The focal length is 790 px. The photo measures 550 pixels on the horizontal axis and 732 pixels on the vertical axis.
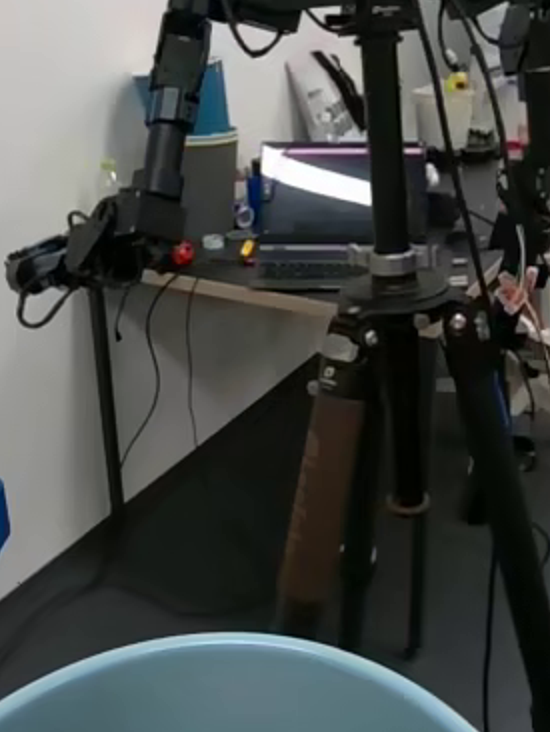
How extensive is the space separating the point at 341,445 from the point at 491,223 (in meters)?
1.26

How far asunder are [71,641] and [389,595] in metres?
0.68

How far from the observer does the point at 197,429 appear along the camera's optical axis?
7.079 ft

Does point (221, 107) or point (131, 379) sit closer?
point (221, 107)

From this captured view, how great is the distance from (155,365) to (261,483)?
41.9 cm

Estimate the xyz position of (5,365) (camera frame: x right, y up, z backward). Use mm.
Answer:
(-526, 5, -1560)

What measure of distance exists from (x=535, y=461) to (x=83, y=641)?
1314mm

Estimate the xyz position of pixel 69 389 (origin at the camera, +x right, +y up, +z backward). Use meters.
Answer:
(-0.443, -0.045, -1.726)

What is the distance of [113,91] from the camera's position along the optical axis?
1636mm

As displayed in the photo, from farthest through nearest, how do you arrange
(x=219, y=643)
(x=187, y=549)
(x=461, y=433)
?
(x=461, y=433) → (x=187, y=549) → (x=219, y=643)

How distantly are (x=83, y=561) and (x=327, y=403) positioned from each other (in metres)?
1.30

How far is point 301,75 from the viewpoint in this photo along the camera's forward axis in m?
2.26

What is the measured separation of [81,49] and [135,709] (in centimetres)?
153.6

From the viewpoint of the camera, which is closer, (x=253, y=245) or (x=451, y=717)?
(x=451, y=717)

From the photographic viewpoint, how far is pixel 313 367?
2665 millimetres

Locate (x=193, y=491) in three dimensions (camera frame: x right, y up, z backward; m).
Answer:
(-0.208, -0.312, -2.066)

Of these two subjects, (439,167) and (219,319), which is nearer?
(219,319)

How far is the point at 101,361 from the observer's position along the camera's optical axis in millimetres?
1756

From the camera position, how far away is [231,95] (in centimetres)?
201.3

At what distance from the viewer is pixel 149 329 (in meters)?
1.90

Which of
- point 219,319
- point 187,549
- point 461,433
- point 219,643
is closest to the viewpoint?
point 219,643

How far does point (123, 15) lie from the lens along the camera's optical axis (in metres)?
1.62

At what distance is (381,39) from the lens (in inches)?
24.43
